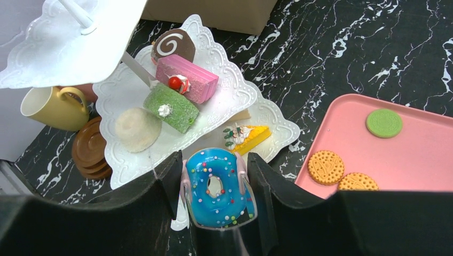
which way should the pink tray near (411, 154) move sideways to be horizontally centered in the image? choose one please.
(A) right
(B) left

B

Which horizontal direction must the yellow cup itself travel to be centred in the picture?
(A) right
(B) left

A

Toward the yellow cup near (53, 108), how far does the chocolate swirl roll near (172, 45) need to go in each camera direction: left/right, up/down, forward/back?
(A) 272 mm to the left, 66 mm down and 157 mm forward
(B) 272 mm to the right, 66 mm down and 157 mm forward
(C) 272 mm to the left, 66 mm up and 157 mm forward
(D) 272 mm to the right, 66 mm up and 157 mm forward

A

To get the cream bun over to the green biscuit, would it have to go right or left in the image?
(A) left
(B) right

B

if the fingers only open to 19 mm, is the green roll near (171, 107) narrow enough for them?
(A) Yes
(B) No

B

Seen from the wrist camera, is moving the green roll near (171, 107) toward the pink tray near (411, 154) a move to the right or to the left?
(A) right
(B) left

A

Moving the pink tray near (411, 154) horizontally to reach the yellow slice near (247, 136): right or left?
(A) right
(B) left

B

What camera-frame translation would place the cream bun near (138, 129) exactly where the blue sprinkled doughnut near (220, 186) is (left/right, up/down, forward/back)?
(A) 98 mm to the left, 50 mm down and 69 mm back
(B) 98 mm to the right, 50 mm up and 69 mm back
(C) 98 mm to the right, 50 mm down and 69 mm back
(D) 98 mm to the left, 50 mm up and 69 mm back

C

